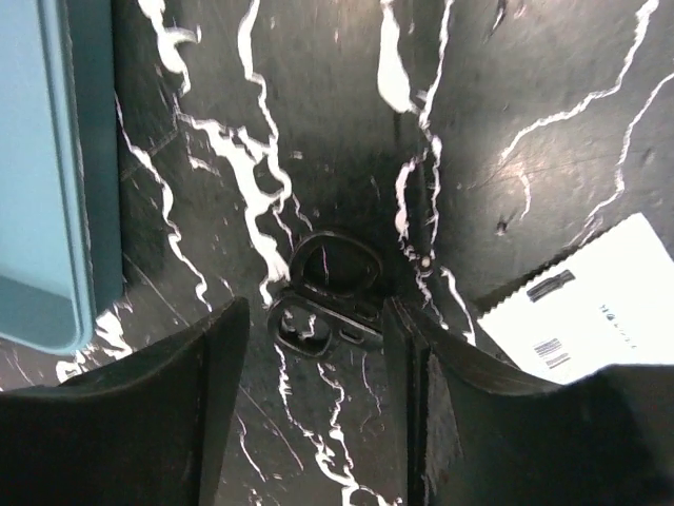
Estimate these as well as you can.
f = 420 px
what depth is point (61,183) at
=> ~5 inches.
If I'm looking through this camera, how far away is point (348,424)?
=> ~8 inches.
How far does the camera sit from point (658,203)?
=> ~5 inches.
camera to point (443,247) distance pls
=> ~6 inches.
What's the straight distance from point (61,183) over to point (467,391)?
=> ~5 inches.
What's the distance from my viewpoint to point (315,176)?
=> ~5 inches.
